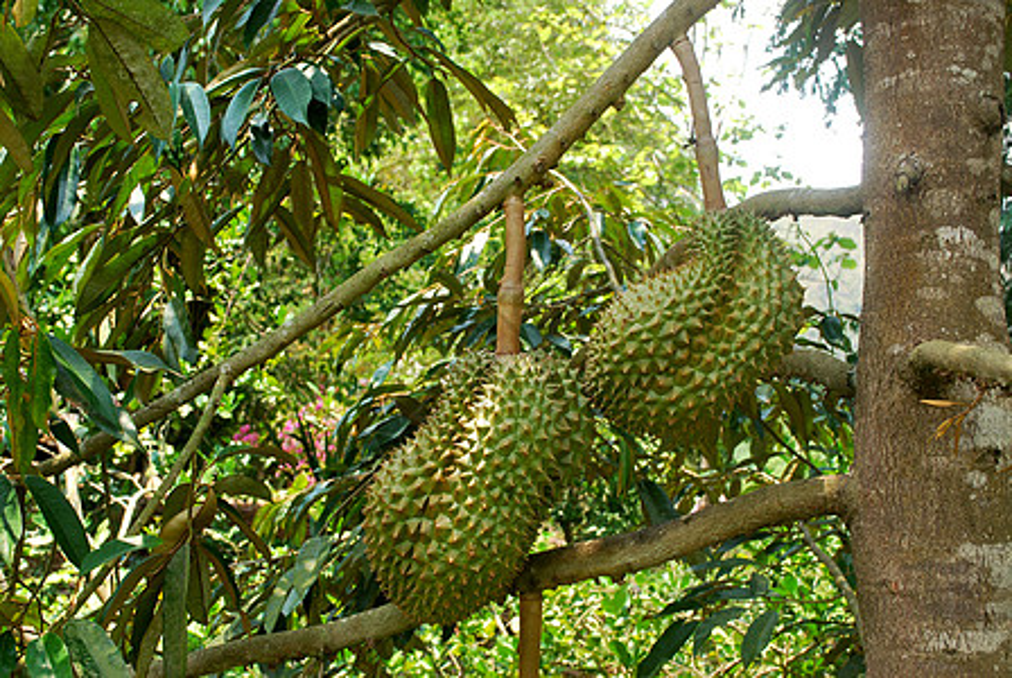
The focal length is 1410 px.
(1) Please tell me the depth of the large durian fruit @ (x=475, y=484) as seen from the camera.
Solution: Approximately 4.1 ft
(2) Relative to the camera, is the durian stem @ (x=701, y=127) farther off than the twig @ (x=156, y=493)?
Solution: Yes
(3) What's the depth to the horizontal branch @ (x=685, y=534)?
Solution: Approximately 3.8 ft
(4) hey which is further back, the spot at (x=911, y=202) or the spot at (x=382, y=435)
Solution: The spot at (x=382, y=435)
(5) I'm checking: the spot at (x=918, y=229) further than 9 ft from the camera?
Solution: No
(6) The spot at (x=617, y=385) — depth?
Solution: Approximately 4.2 ft
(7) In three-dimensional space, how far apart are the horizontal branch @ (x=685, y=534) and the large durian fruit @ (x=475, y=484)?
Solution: Approximately 0.6 ft
